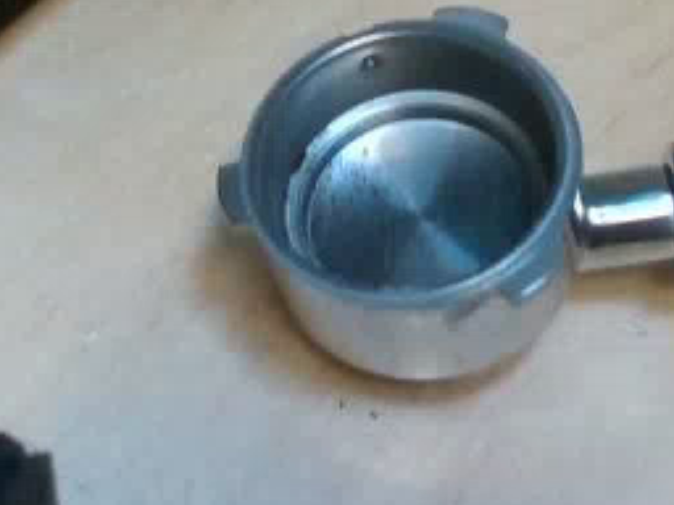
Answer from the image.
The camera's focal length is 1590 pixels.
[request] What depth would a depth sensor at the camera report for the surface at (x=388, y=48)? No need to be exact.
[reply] 287mm
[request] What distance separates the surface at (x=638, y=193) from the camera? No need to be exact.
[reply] 283mm
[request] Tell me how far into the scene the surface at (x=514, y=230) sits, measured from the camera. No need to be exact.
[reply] 291mm
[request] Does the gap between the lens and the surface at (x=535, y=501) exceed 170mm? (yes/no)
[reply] yes
